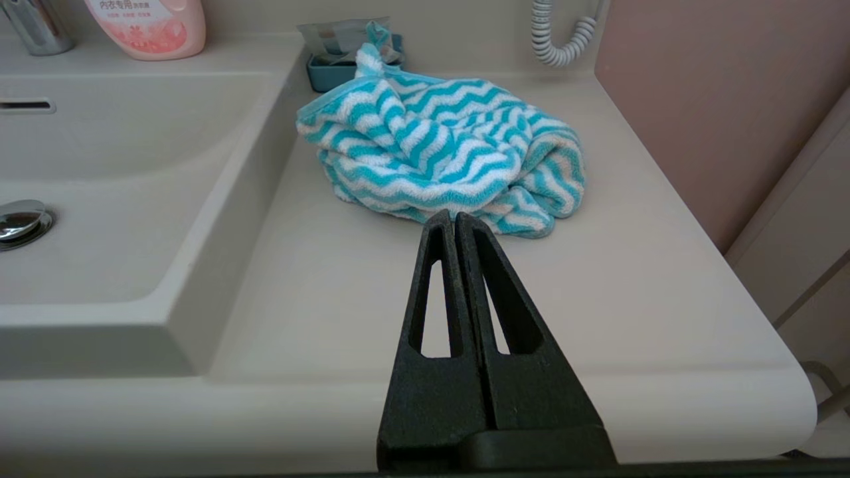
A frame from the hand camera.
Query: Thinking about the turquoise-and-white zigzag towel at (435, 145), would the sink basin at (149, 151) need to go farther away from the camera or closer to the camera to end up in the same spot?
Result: closer
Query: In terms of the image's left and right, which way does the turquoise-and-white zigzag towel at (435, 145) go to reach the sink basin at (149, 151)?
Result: left
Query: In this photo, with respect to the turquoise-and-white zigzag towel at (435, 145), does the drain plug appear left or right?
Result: left
